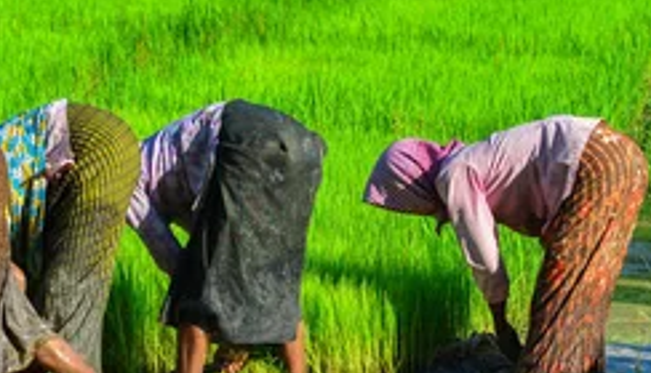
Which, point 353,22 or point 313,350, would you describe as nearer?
point 313,350

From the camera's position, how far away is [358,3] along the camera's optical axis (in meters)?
28.8

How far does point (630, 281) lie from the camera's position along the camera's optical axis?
56.0 ft

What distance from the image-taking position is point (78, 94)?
71.0ft

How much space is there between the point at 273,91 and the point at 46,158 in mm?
10026

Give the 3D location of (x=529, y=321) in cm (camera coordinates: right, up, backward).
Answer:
(57, -38, -1344)

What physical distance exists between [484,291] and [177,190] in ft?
3.32

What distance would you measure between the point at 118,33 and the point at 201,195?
12933mm

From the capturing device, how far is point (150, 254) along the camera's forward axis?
13544mm

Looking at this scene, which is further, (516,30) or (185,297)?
(516,30)

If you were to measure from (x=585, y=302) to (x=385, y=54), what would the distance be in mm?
11787

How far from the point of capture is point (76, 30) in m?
25.7

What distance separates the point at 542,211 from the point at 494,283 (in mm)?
257

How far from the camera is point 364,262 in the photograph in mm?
14723

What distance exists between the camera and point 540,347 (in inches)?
520

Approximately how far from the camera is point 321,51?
2497 cm

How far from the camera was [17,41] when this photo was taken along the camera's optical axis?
79.8 ft

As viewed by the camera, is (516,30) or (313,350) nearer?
(313,350)

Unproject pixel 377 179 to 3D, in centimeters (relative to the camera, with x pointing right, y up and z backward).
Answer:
(14, 2, -1329)

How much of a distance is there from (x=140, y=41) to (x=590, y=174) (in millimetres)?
12256

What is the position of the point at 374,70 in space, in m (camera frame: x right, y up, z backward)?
(0.24, 0.57, -23.58)
